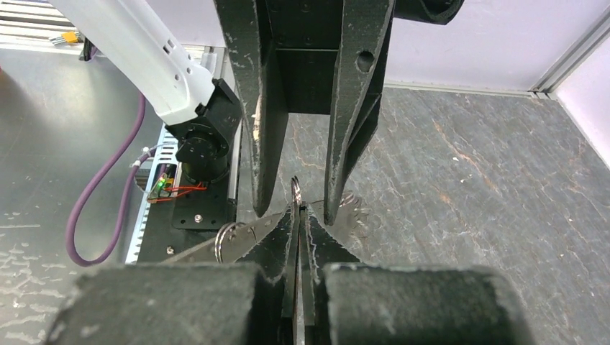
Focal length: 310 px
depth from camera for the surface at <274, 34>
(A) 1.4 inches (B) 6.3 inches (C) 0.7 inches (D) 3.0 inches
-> B
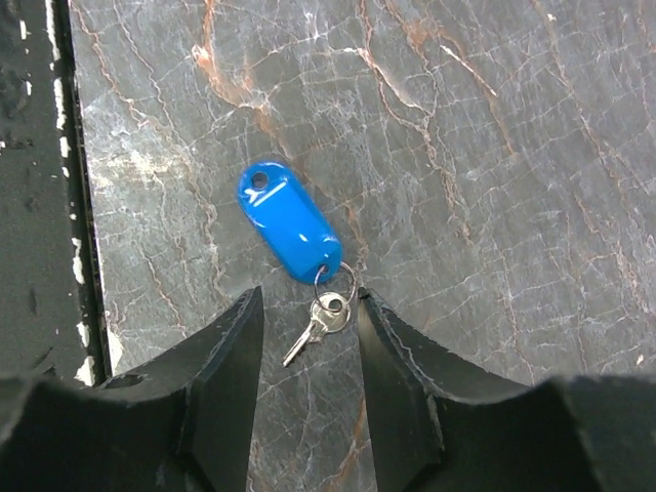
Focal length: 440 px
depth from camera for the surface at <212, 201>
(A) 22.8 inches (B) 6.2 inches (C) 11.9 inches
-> B
